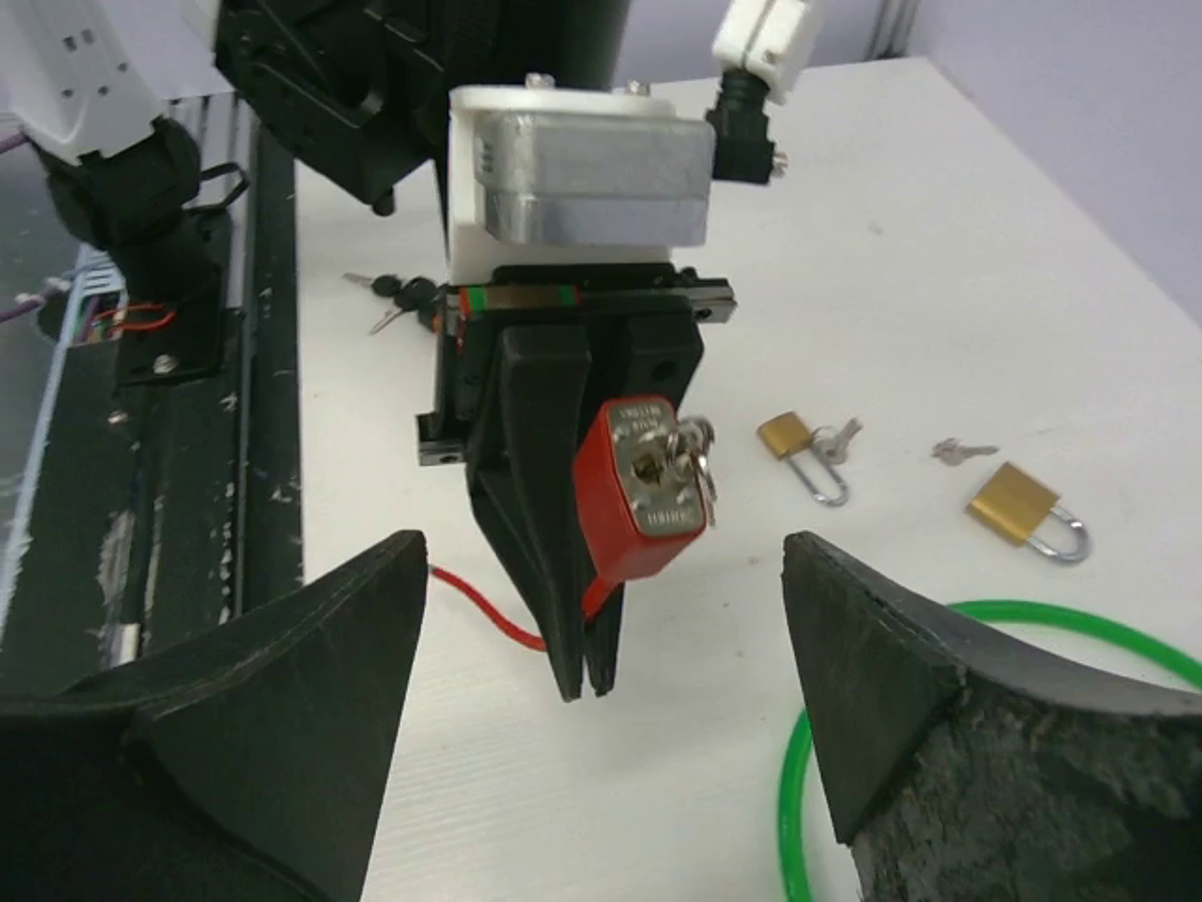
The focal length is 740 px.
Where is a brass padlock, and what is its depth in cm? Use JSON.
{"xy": [1017, 502], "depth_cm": 46.5}
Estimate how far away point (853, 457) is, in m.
0.50
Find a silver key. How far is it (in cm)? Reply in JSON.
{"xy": [949, 450], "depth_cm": 50.4}
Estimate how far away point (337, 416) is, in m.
0.51
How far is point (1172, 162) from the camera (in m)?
0.58
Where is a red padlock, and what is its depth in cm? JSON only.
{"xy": [641, 508], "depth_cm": 14.7}
